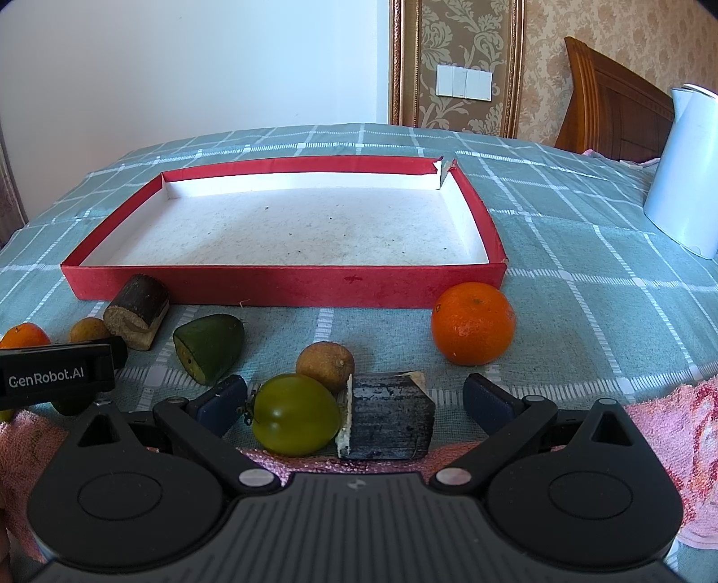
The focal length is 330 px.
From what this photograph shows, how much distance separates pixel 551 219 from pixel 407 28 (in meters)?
0.667

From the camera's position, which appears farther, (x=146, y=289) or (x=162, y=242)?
(x=162, y=242)

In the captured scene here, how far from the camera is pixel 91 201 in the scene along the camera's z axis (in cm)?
37.1

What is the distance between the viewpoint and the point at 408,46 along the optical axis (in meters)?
0.650

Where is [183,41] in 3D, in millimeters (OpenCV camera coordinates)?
(-442, -664, 584)

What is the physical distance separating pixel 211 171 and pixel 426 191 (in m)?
0.232

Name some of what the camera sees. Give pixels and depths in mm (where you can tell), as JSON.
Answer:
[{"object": "brown round fruit", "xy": [324, 360], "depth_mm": 144}, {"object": "green wedge", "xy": [209, 345], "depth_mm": 148}, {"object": "white kettle", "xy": [687, 180]}, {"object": "pink towel", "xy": [664, 431]}, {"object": "red tray", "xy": [287, 289], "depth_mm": 187}, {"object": "green tomato", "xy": [294, 414], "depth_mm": 116}]

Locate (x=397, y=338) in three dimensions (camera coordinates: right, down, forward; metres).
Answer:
(0.023, 0.021, 0.183)

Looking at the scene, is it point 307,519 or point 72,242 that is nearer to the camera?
point 307,519

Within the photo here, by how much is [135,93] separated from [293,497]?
1.008 meters

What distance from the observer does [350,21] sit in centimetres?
65.6

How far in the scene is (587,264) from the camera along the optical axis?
0.796ft

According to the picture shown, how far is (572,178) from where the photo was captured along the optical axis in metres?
0.424

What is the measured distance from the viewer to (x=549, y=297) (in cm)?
20.7

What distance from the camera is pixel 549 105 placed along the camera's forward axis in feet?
2.828

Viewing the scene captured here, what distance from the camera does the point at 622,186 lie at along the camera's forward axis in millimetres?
437

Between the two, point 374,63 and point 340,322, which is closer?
point 340,322

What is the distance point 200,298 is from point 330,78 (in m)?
0.812
